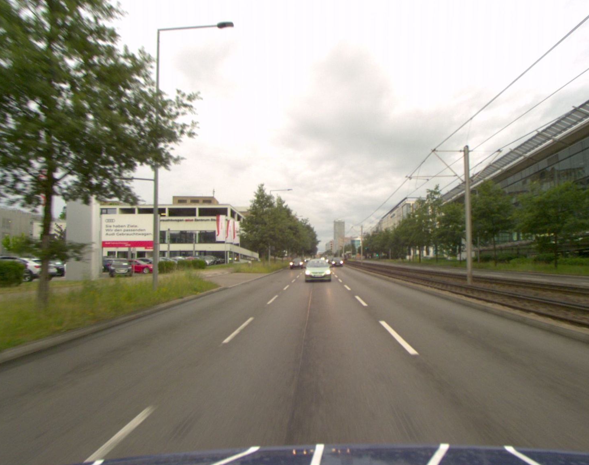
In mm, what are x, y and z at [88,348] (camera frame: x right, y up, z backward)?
(-4034, -2313, -7419)

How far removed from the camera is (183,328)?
9288 mm

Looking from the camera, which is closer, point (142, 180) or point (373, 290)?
point (142, 180)

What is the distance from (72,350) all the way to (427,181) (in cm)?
1748

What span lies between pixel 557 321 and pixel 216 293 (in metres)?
14.2

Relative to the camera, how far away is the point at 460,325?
26.9ft

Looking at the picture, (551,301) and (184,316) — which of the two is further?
(551,301)

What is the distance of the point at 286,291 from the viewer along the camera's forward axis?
18167 millimetres

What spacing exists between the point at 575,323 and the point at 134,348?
33.6 feet

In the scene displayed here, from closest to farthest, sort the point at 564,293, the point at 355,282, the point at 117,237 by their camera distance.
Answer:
1. the point at 564,293
2. the point at 355,282
3. the point at 117,237

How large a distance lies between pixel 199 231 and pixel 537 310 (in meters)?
68.9

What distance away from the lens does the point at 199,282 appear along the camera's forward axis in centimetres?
1976

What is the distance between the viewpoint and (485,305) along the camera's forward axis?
10915 millimetres

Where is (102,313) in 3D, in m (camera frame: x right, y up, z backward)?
(-5.13, -2.21, -10.16)

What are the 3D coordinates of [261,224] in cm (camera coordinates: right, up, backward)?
(-395, 90, -4645)

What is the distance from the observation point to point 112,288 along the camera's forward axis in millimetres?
13682

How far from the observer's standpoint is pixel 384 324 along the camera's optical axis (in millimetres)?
8636

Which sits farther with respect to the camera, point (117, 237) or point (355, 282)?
point (117, 237)

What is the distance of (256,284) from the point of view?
24444mm

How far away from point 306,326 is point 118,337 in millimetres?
4295

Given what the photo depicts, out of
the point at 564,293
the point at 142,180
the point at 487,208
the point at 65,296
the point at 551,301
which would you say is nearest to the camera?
the point at 65,296

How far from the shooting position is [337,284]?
21.5 m

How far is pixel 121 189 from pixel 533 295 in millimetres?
14882
